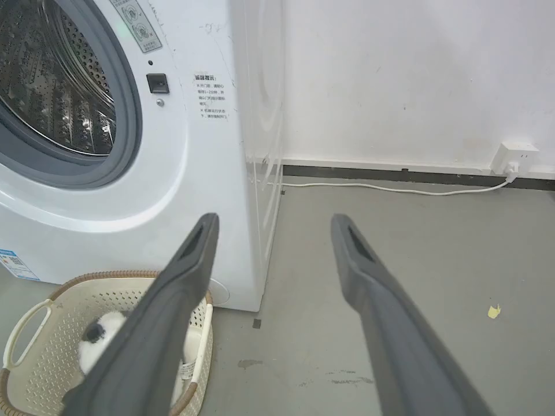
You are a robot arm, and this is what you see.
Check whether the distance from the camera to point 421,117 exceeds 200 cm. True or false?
False.

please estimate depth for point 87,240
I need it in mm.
~493 mm.

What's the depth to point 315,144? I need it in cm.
~89.2 cm.

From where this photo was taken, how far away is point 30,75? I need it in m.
~0.509 m.

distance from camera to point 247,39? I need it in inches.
~12.4 in.

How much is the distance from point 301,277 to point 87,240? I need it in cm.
~45.7 cm.

